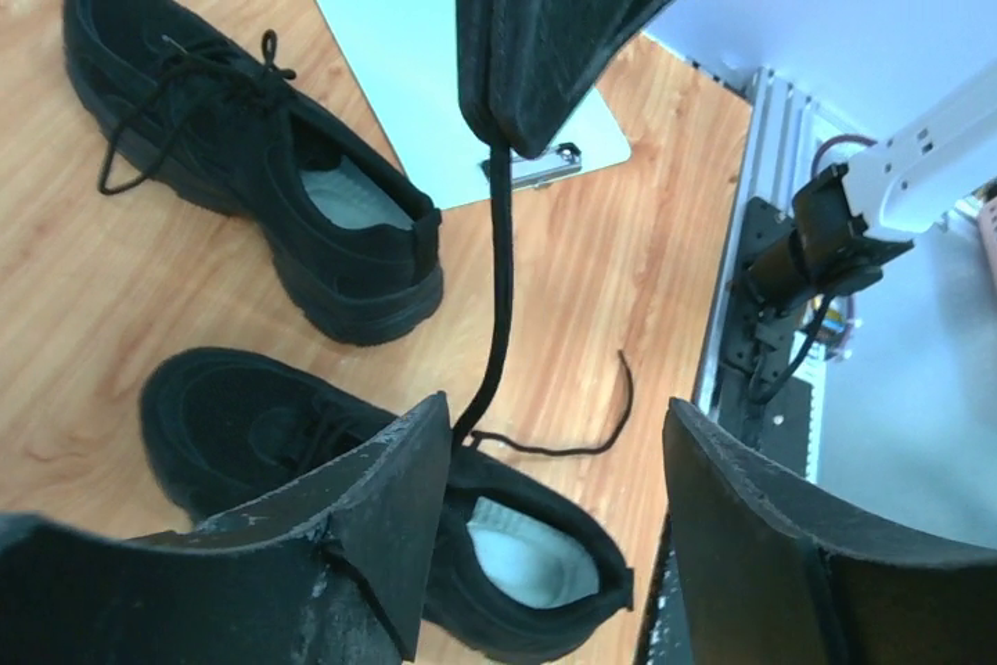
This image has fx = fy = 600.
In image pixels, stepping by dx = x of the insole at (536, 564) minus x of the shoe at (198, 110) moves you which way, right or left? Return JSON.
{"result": "right"}

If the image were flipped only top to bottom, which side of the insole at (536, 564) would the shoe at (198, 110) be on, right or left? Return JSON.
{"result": "left"}

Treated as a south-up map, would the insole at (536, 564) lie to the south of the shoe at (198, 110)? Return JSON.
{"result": "no"}

